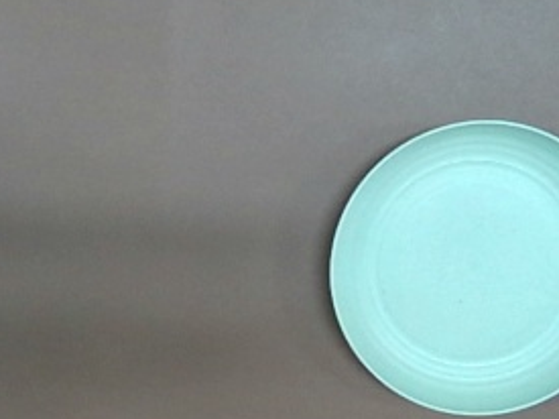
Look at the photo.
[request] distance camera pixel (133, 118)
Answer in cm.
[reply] ~61.2cm
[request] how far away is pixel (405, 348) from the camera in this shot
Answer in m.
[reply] ~0.614m
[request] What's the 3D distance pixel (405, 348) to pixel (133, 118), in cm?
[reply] ~27.7cm
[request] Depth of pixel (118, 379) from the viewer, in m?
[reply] ~0.637m
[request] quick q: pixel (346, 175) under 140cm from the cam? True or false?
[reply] True
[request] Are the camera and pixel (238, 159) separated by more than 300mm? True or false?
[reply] True
